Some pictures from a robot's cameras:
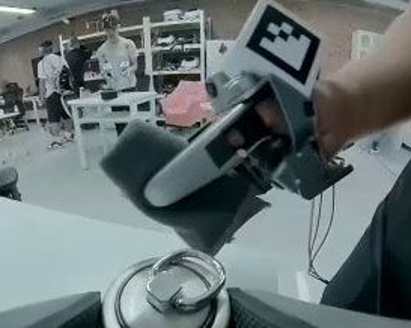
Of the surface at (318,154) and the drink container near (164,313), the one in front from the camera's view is the drink container near (164,313).
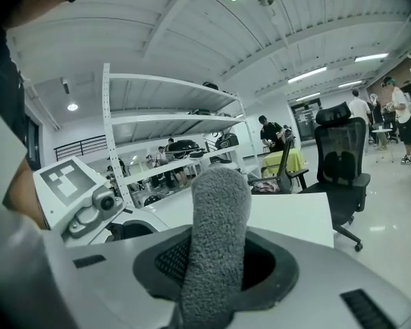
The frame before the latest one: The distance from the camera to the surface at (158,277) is 9.1 cm.
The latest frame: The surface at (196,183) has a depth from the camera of 8.6 cm.
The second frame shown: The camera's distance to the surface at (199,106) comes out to 185.0 cm.
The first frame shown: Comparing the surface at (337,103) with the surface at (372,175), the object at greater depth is the surface at (372,175).
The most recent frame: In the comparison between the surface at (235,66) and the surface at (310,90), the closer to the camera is the surface at (235,66).
